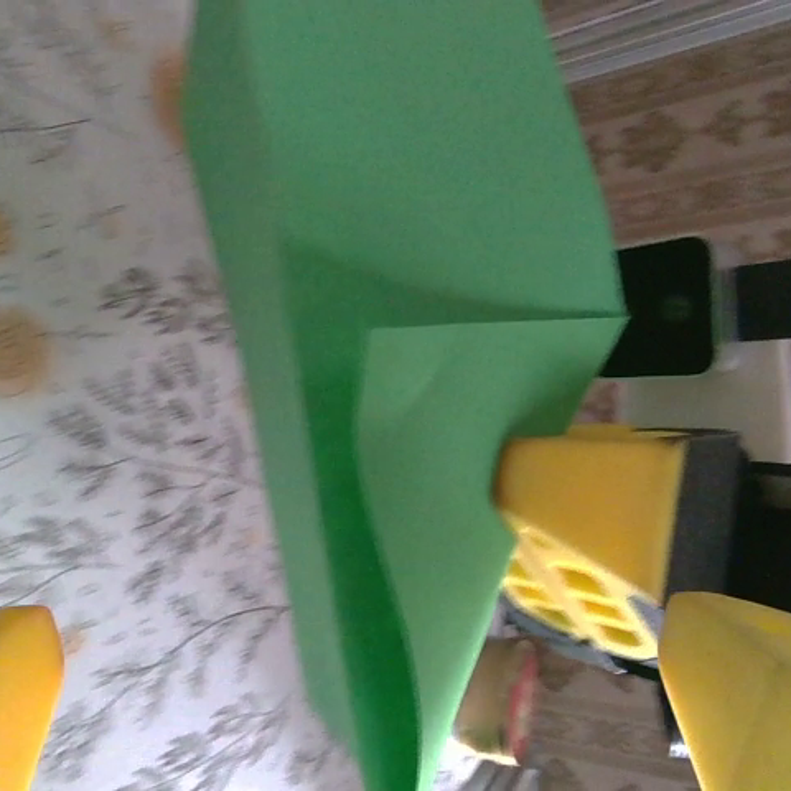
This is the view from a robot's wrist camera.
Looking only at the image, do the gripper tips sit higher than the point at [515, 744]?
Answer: yes
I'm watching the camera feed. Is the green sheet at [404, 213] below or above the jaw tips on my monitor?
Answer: above
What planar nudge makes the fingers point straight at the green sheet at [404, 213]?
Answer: right: 1.0 centimetres, then up: 4.7 centimetres
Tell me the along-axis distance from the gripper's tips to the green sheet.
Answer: 7.1 centimetres
